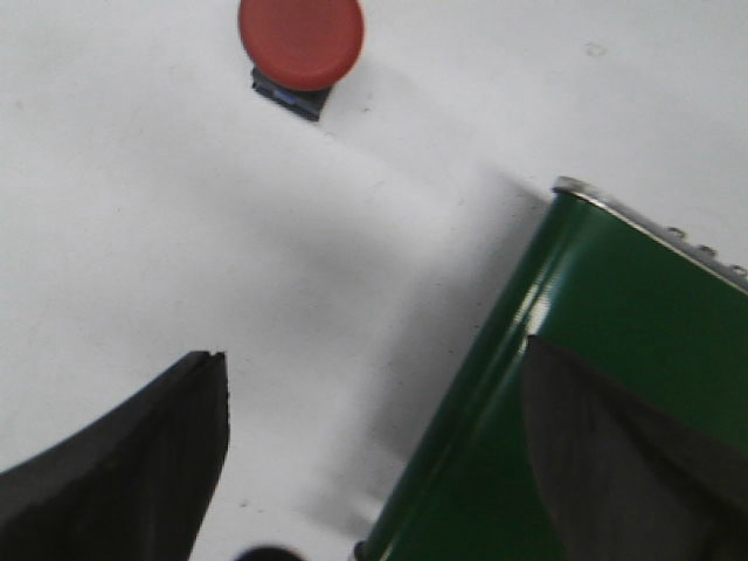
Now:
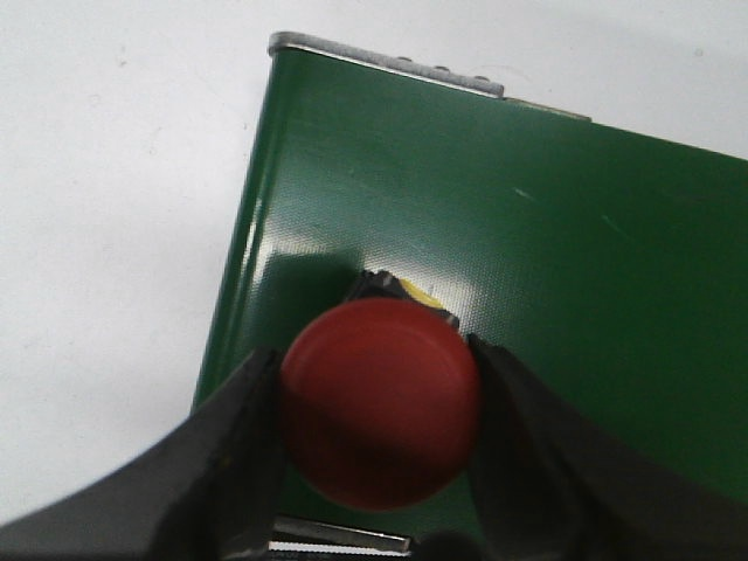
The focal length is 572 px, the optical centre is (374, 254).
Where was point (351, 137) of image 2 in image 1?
[611, 295]
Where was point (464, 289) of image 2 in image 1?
hidden
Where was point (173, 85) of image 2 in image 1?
[406, 145]
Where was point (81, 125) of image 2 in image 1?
[311, 159]
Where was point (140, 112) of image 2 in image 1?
[369, 162]
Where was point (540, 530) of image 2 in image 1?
on the gripper
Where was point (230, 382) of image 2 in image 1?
on the gripper
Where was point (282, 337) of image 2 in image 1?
[495, 457]
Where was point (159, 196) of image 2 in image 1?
[363, 246]
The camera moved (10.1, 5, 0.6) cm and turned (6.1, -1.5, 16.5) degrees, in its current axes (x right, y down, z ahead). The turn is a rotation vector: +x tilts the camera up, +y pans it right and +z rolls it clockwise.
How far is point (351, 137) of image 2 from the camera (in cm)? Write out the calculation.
Same point in image 1: (611, 295)
Lens distortion: small
Without the rotation = (611, 295) rotated by (-6.1, 1.5, -16.5) degrees = (641, 284)
Parallax in x = 641 - 351 = 290 px
Pixels from centre = 641 - 374 = 267 px
Depth = (focal length × move right - pixels from centre × move ahead) / parallax = (572 × 10.1 - 267 × 0.6) / 290 = (5777.2 - 160.2) / 290 = 5617 / 290 = 19.4 cm
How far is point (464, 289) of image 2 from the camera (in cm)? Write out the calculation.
Same point in image 1: hidden, so can't triangulate
Depth ≈ 19.6 cm
